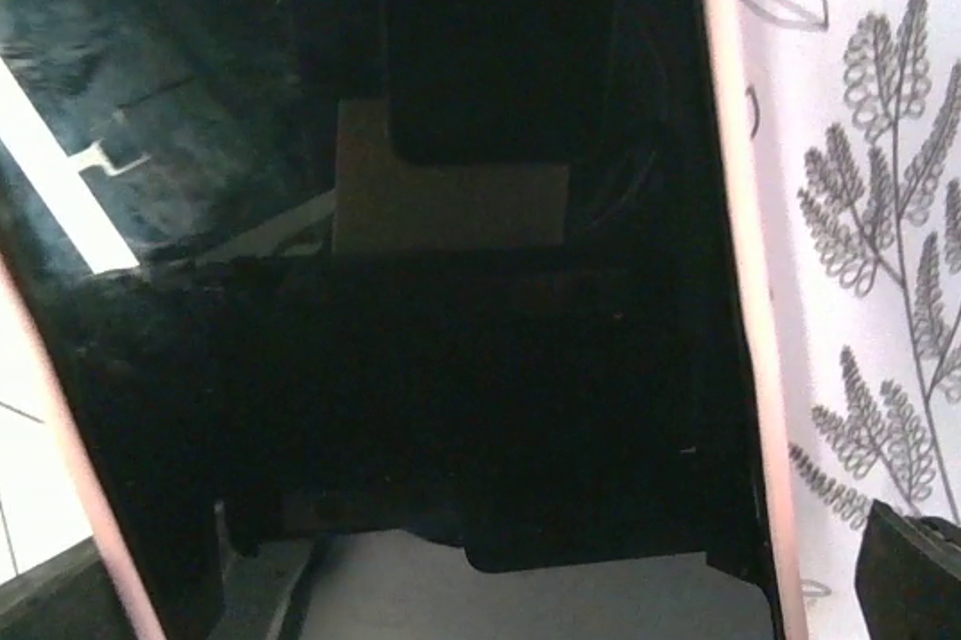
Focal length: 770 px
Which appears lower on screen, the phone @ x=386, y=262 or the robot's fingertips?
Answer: the robot's fingertips
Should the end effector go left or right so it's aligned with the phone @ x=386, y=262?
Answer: left
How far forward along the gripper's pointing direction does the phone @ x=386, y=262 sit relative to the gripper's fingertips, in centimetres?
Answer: about 0.8 centimetres
